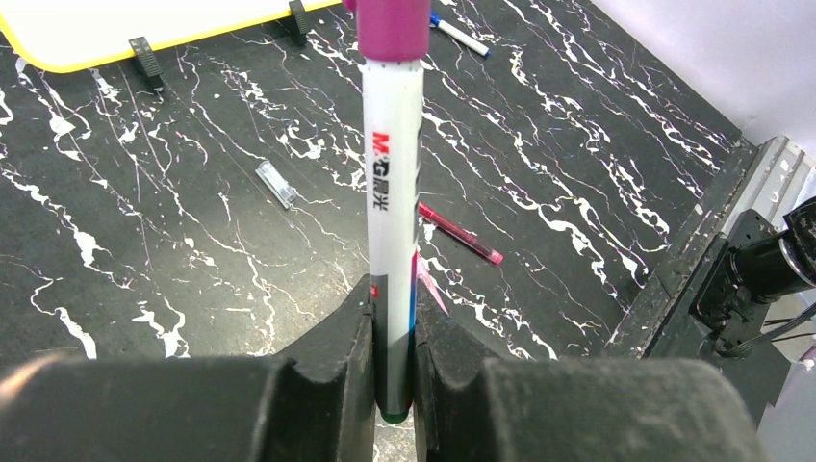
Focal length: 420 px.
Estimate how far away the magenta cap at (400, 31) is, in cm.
6.4
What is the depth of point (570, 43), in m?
0.569
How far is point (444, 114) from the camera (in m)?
0.450
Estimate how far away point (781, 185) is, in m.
0.565
